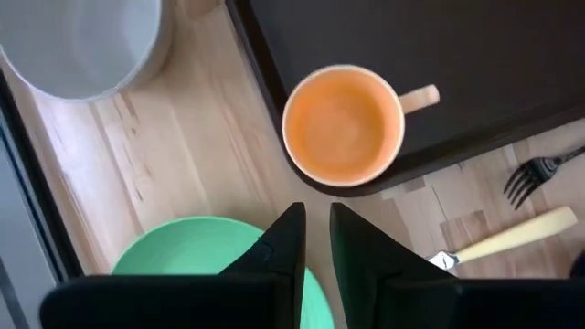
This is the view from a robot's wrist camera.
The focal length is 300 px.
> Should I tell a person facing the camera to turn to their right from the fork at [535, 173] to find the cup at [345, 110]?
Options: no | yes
yes
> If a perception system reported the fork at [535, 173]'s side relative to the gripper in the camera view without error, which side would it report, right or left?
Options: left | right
right
